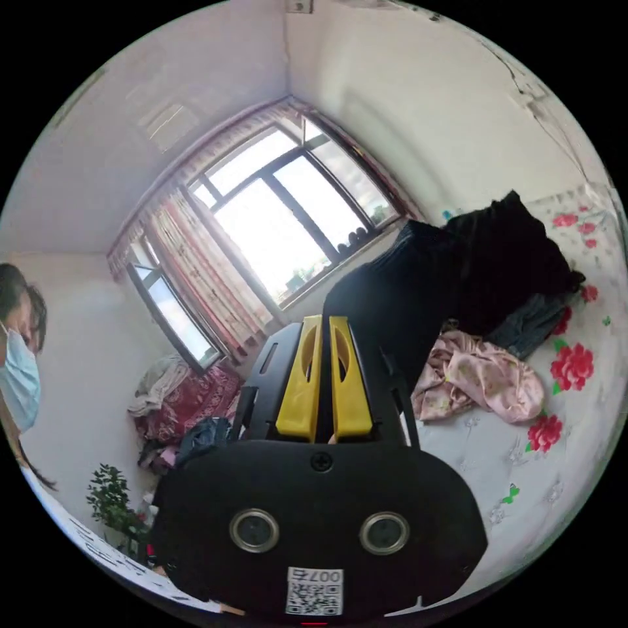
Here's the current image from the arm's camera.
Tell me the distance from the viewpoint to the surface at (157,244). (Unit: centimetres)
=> 155.6
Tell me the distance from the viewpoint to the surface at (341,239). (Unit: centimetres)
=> 208.4
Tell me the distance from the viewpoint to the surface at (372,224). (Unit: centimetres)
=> 201.7
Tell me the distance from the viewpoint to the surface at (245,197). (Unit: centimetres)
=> 183.5
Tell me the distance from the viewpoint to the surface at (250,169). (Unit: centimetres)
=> 175.1
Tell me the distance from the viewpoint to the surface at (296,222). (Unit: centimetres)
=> 197.1
